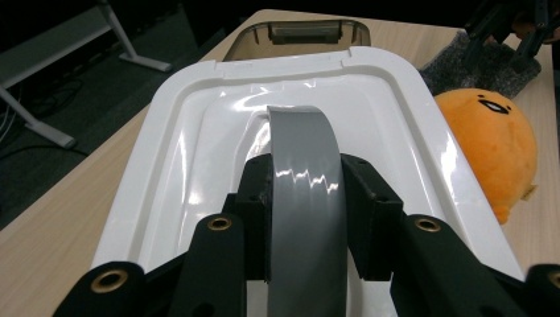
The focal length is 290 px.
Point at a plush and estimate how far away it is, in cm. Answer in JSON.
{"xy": [490, 127], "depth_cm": 25.6}
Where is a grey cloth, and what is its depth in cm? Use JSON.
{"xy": [494, 75], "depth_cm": 39.7}
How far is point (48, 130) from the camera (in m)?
1.575
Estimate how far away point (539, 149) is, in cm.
35.4
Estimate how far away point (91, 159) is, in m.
0.444
